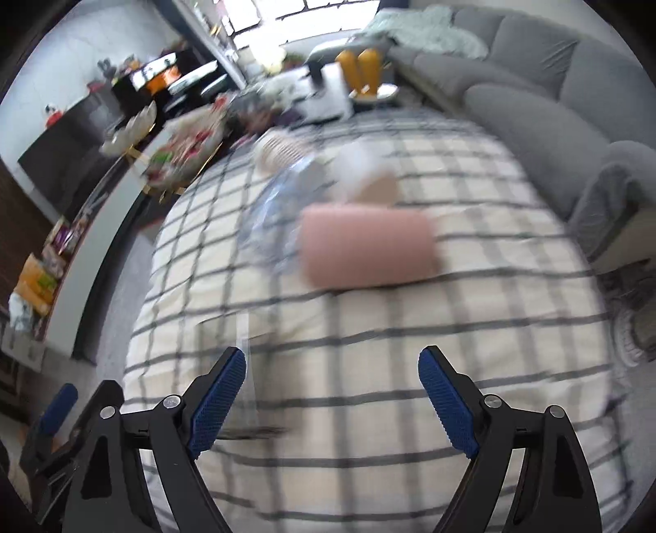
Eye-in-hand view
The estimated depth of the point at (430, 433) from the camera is sixteen centimetres.
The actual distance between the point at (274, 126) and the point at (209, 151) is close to twenty-five centimetres.
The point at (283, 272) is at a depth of twenty-six centimetres.
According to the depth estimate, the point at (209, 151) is fifty-three centimetres from the camera.
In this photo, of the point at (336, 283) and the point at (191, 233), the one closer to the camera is the point at (336, 283).
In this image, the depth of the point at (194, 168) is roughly fifty-two centimetres.
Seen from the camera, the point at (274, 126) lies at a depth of sixty-eight centimetres.
